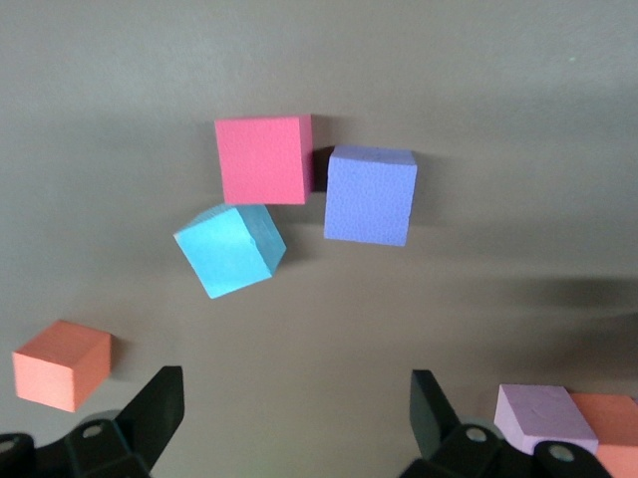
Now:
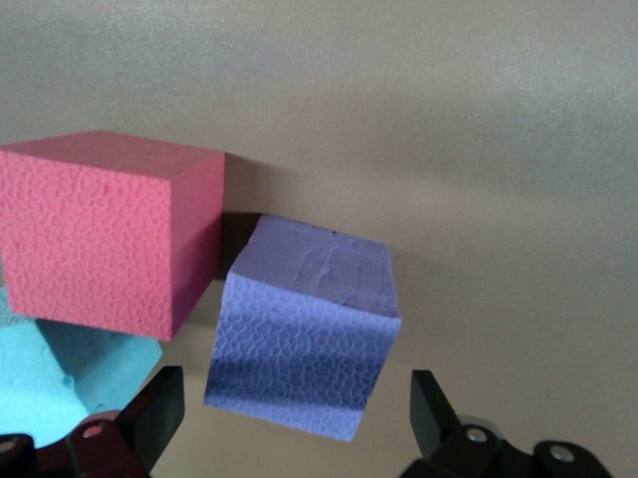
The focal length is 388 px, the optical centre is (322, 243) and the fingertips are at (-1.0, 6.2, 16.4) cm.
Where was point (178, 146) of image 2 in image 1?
[288, 114]
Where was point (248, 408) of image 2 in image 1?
[347, 235]
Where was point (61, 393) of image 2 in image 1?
[249, 249]
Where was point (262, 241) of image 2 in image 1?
[341, 150]
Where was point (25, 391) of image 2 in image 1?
[231, 251]
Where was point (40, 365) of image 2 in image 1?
[238, 233]
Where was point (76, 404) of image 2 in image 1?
[257, 255]
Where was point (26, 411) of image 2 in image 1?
[231, 264]
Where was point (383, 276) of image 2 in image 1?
[407, 157]
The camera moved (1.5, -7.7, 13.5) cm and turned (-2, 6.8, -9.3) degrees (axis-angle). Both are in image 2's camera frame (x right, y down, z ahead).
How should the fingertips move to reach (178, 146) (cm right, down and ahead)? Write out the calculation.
Same point in image 1: (288, 114)
Lens distortion: small
Corrected for the turn = (288, 114) rotated by (2, -6.8, 9.3) degrees = (264, 89)
Disparity in x = 264 − 178 = 86 px
Pixels from centre = 264 − 322 = -58 px
Depth = (focal length × move right − pixels from centre × move ahead) ÷ disparity = (388 × 1.5 − (-58) × 13.5) ÷ 86 = (582 − (-783)) ÷ 86 = 1365 ÷ 86 = 15.9 cm
Right of the camera = (x − centre x) × depth ÷ focal length = (178 − 322) × 15.9 ÷ 388 = -5.9 cm
Down from the camera = (y − centre y) × depth ÷ focal length = (146 − 243) × 15.9 ÷ 388 = -4.0 cm
From the fingertips = (right, down, depth) − fingertips = (-5.9, -4.0, 15.9) − (-1.0, 6.2, 16.4) = (-4.9, -10.2, -0.5) cm
Is that point where the fingertips would close? no
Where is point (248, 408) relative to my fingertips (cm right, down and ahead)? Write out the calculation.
Same point in image 1: (347, 235)
Lens distortion: small
Corrected for the turn = (347, 235) rotated by (2, -6.8, 9.3) degrees = (303, 222)
Disparity in y = 222 − 408 = -186 px
Pixels from centre = 222 − 243 = -21 px
Depth = (focal length × move down − pixels from centre × move ahead) ÷ disparity = (388 × (-7.7) − (-21) × 13.5) ÷ (-186) = (-2987.6 − (-283.5)) ÷ (-186) = -2704.1 ÷ (-186) = 14.5 cm
Right of the camera = (x − centre x) × depth ÷ focal length = (248 − 322) × 14.5 ÷ 388 = -2.8 cm
Down from the camera = (y − centre y) × depth ÷ focal length = (408 − 243) × 14.5 ÷ 388 = 6.2 cm
From the fingertips = (right, down, depth) − fingertips = (-2.8, 6.2, 14.5) − (-1.0, 6.2, 16.4) = (-1.8, 0.0, -1.9) cm
Is that point where the fingertips would close? yes
